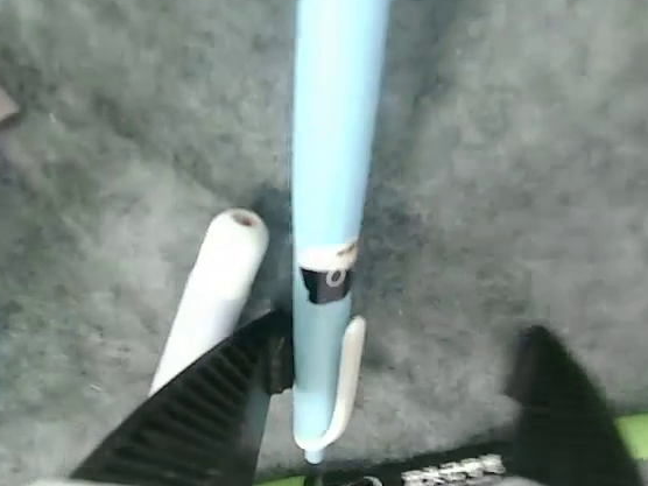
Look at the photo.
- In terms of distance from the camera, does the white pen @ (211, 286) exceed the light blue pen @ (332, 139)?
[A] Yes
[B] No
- A
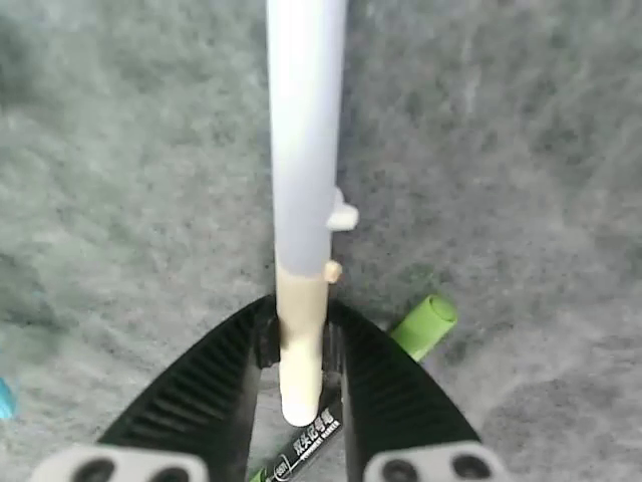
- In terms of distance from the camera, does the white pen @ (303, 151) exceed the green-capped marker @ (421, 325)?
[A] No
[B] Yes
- A
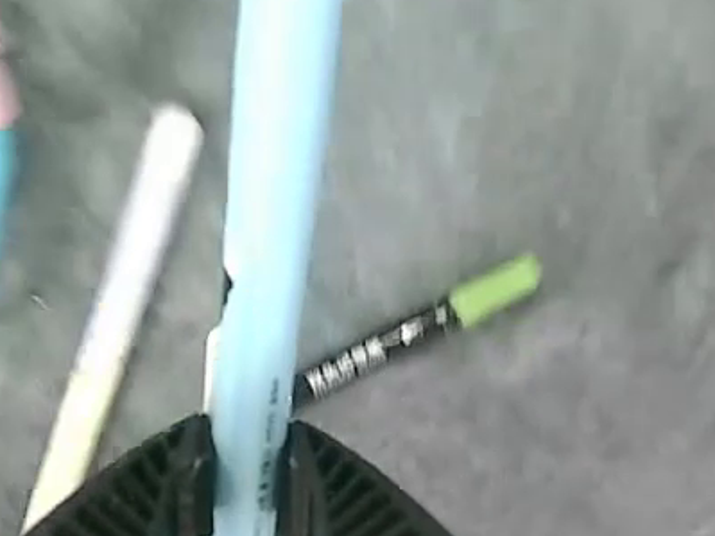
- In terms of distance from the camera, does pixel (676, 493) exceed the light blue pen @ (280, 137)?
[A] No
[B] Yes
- B
